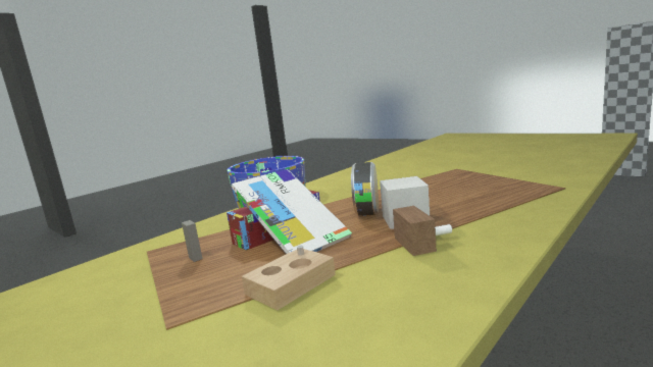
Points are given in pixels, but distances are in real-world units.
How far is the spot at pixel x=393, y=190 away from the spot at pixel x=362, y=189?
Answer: 54 millimetres
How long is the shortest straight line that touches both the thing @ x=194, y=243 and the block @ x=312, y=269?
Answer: 134 millimetres
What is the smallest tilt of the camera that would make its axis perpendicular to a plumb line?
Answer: 14°
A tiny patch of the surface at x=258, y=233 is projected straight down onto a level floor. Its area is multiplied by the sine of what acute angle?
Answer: 0°
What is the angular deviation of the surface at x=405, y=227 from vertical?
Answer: 1°
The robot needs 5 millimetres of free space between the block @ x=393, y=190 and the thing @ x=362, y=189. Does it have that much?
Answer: yes
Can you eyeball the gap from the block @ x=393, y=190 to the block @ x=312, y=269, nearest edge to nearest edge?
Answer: 146 millimetres
